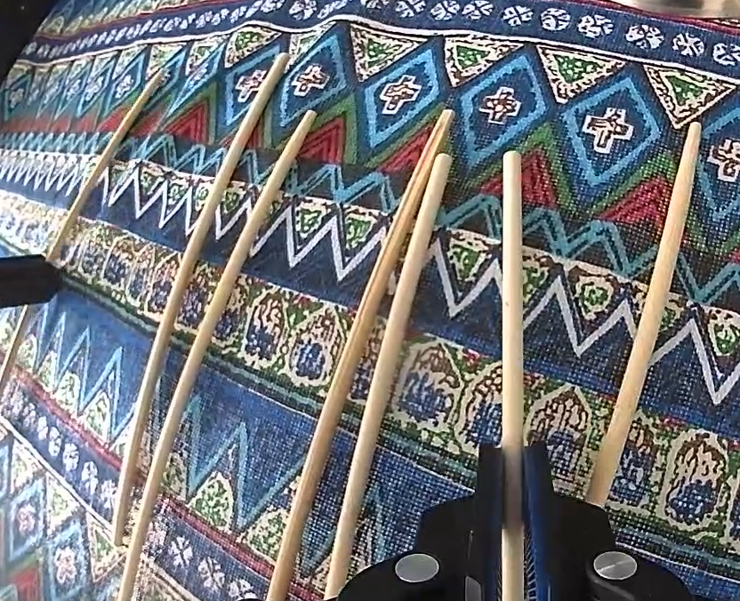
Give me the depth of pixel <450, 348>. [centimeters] That's 14.3 centimeters.
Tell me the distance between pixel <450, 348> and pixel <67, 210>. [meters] I get 0.222 meters.
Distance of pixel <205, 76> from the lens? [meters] Roughly 0.230 meters from the viewpoint.
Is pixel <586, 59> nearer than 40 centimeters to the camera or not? yes
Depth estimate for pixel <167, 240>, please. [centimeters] Estimated at 20.5 centimeters.
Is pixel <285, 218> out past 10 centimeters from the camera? yes
